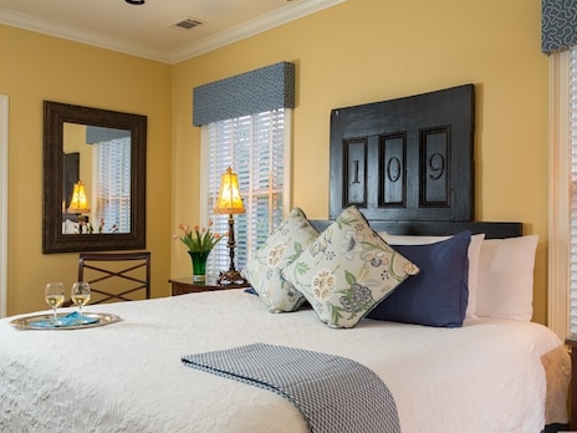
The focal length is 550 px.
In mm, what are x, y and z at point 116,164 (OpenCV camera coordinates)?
(-1536, -460, 4870)

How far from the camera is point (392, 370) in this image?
1.70 metres

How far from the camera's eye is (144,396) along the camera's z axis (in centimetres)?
146

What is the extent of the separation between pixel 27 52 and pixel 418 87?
122 inches

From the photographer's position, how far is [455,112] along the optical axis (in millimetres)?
3068

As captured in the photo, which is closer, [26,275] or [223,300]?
[223,300]

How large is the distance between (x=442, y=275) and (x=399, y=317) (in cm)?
26

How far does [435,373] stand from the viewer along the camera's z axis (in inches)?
70.4

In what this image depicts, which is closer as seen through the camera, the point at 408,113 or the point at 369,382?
the point at 369,382

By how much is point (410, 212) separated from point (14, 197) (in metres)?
3.08

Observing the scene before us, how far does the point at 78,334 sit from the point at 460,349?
1.46 metres

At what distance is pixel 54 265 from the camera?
14.9 ft

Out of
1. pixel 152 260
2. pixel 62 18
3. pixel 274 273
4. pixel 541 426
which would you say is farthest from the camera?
pixel 152 260

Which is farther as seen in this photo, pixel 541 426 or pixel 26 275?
pixel 26 275

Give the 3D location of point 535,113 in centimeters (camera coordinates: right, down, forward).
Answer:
(127, -53, 281)

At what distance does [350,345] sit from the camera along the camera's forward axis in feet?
6.48

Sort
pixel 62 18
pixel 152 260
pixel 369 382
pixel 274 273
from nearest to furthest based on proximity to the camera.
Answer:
1. pixel 369 382
2. pixel 274 273
3. pixel 62 18
4. pixel 152 260

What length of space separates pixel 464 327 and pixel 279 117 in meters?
2.43

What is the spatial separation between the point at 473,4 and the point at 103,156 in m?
3.24

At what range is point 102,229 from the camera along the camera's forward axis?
480 centimetres

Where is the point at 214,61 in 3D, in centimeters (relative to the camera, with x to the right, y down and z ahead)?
(-65, -136, 480)

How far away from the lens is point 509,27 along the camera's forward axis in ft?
9.58

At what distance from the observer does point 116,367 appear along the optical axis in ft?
5.54
